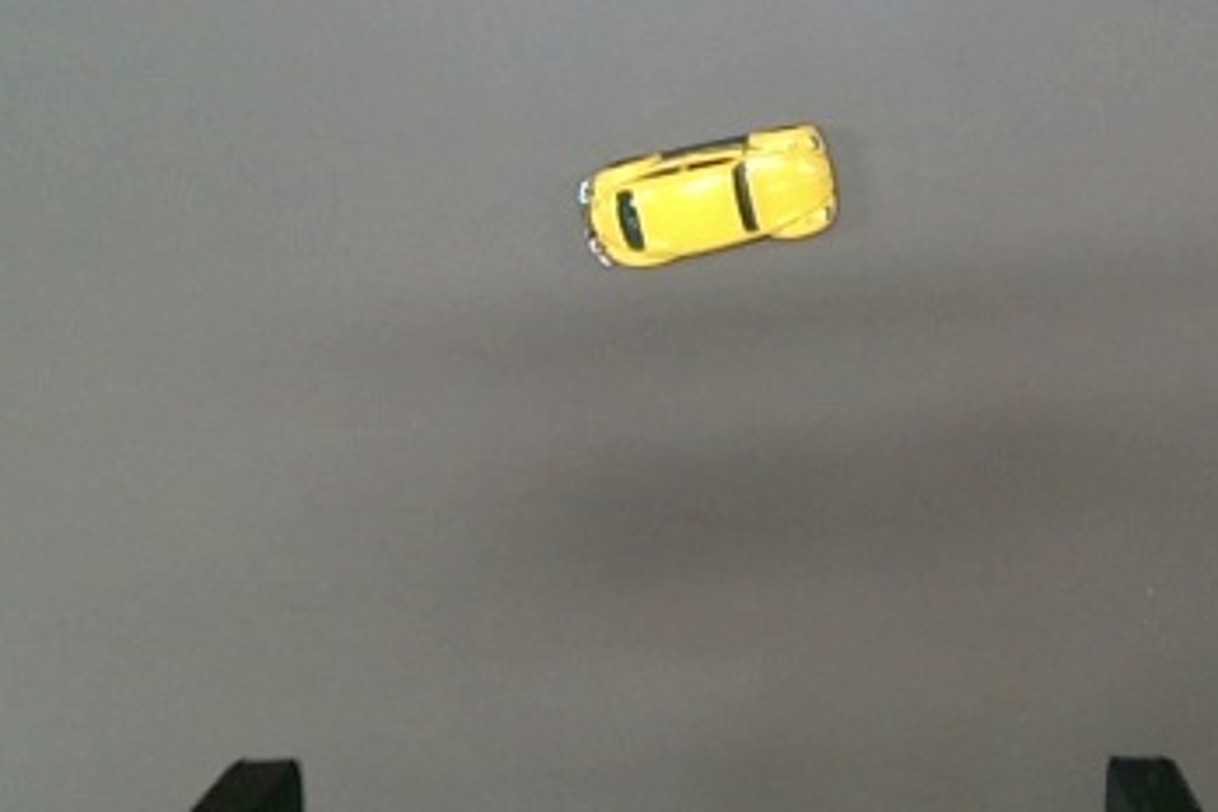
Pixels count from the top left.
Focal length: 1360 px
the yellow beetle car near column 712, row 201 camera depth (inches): 22.5
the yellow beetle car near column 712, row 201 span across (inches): 1.7
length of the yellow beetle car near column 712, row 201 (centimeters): 11.0
